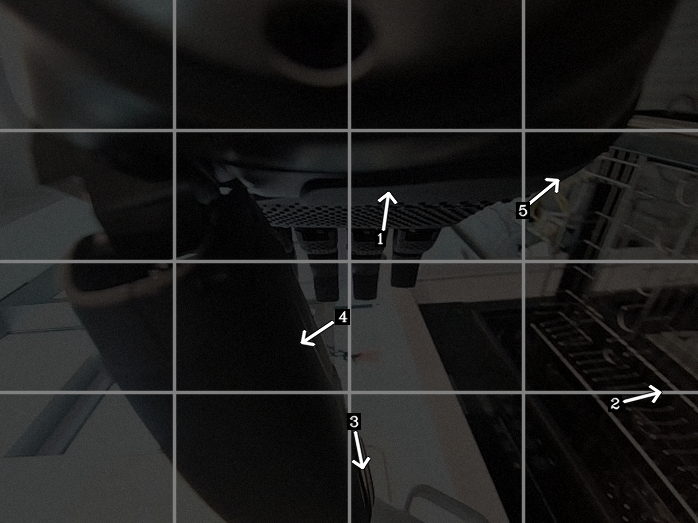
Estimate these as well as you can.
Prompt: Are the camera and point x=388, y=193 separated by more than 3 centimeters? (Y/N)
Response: Y

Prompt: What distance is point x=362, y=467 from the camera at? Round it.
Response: 9 centimeters

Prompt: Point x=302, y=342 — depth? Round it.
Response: 6 centimeters

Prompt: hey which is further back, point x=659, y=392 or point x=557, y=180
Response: point x=659, y=392

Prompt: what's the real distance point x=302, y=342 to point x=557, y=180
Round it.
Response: 6 centimeters

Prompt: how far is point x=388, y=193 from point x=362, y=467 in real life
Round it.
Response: 7 centimeters

